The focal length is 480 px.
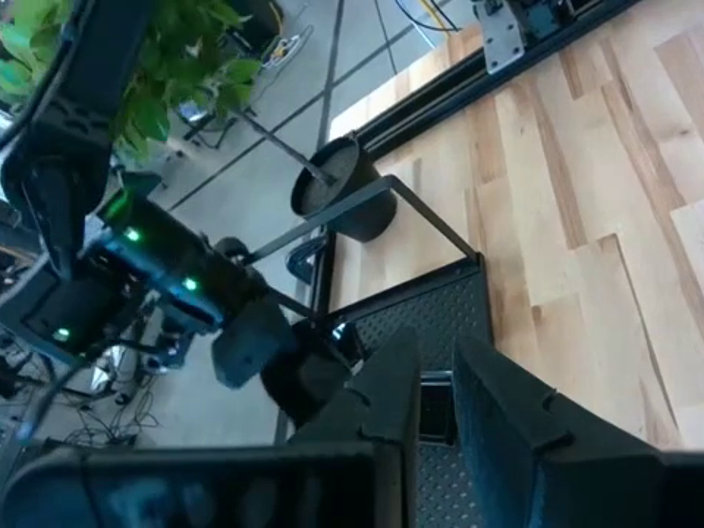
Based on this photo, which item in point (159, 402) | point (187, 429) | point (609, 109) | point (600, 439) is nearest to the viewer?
point (600, 439)

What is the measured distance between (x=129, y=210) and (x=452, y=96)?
0.445 metres

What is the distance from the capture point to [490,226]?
0.499 meters

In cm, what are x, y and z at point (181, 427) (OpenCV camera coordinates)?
(-86.1, 83.2, 248.4)

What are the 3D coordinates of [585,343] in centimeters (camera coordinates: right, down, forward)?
(19.1, 6.5, 37.0)

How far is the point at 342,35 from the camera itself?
3.402m

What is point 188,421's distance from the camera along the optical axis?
8.102 feet

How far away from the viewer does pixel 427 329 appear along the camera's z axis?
0.491 metres

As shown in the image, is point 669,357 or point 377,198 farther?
point 377,198

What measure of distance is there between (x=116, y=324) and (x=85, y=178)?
111mm

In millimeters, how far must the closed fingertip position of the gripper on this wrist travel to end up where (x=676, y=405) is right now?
293

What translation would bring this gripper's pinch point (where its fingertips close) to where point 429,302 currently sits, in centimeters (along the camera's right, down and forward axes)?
(6.3, 2.2, 39.7)

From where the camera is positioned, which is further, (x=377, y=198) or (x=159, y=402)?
(x=159, y=402)

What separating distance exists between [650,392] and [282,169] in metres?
2.883

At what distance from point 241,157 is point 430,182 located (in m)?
3.250

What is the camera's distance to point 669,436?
30.0cm

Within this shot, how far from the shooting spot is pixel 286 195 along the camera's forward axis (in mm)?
2853

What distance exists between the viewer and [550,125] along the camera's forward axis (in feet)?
1.659

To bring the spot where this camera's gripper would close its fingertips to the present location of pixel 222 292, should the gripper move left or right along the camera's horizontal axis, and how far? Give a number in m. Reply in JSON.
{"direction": "left", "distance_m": 0.125}

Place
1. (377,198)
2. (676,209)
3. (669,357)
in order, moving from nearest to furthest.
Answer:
(669,357)
(676,209)
(377,198)

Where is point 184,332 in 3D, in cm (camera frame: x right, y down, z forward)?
(-13.9, 5.7, 41.0)

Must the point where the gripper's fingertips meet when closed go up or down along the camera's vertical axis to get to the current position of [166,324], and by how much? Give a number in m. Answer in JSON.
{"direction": "down", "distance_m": 0.030}

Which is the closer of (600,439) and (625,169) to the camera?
(600,439)

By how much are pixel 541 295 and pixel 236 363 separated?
0.268 metres

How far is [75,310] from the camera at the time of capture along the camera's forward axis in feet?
1.173

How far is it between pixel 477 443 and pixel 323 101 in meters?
3.204

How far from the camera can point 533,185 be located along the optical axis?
48.3 centimetres
